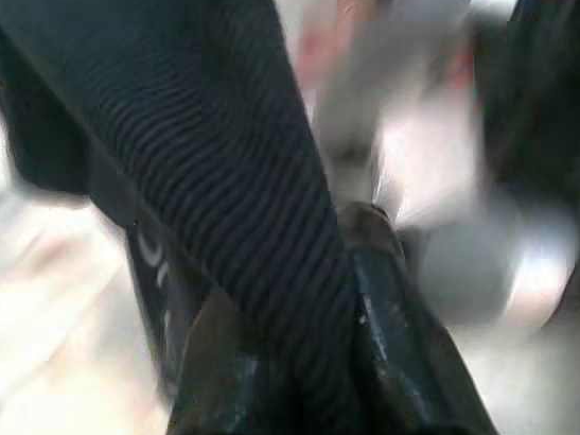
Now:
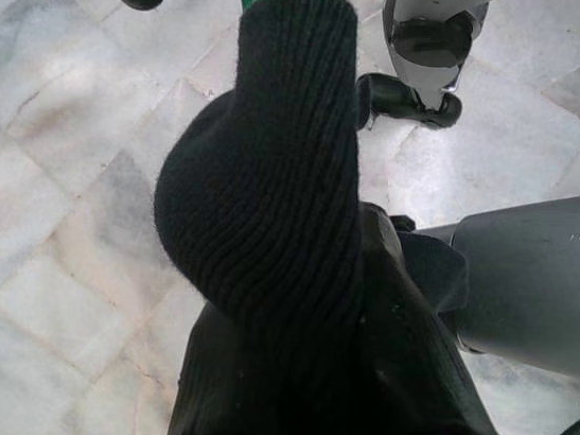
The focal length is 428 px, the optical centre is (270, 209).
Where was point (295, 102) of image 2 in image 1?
moved
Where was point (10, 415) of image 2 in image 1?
out of view
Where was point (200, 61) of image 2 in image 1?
hidden
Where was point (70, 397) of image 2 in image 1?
out of view
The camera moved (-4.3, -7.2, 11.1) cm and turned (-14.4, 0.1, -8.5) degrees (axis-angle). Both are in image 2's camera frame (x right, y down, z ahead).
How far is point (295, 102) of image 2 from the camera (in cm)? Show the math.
Same point in image 1: it moved, so can't triangulate
Depth by eye ≈ 5.8 cm
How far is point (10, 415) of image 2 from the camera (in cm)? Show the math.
Same point in image 1: out of view, so can't triangulate
Depth by eye ≈ 82.0 cm
